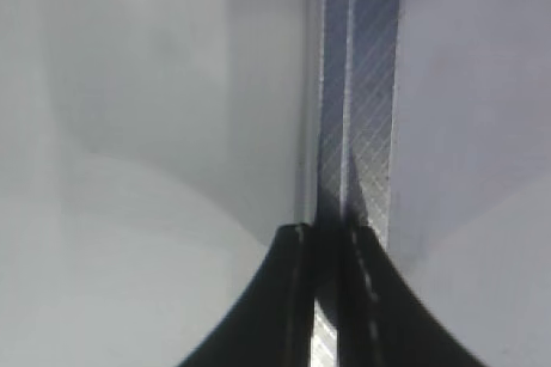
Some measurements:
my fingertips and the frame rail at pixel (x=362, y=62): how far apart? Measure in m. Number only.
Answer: 0.044
